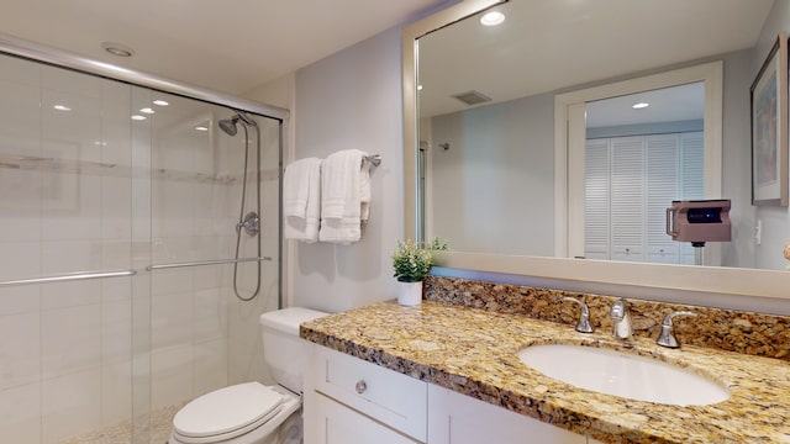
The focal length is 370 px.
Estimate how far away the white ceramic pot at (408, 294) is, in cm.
141.7
